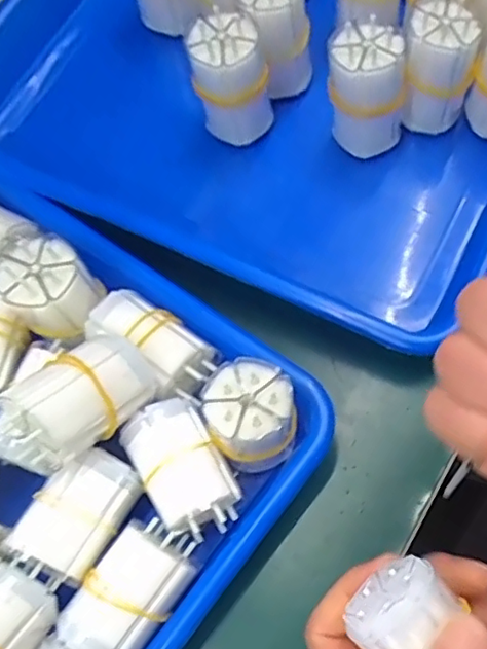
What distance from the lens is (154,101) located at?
0.424m

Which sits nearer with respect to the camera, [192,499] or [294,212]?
[192,499]

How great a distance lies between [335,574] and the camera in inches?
11.57

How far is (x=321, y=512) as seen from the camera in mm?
305

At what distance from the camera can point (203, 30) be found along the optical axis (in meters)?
0.367

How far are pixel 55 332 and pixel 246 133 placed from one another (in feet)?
0.546

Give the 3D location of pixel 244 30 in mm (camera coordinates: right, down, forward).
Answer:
(5, -146, 366)

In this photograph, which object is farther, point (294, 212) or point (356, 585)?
point (294, 212)

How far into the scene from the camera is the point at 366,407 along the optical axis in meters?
0.326

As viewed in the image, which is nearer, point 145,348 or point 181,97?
point 145,348

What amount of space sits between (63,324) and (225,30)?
6.86 inches

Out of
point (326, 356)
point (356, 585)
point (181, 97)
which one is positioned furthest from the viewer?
point (181, 97)

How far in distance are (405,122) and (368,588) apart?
0.928 feet

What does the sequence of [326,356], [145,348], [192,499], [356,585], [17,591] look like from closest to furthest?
[356,585], [17,591], [192,499], [145,348], [326,356]

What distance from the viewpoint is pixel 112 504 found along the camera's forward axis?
0.287 m

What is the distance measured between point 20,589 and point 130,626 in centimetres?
4.7

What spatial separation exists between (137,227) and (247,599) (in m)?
0.202

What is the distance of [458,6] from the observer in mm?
351

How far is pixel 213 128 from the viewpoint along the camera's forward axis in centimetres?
40.7

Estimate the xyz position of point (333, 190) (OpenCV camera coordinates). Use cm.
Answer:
(5.6, -7.5, 39.0)

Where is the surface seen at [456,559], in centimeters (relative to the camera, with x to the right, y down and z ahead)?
(8.4, 9.2, 22.3)

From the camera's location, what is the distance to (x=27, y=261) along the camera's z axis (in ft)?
1.064

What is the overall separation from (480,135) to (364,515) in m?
0.240
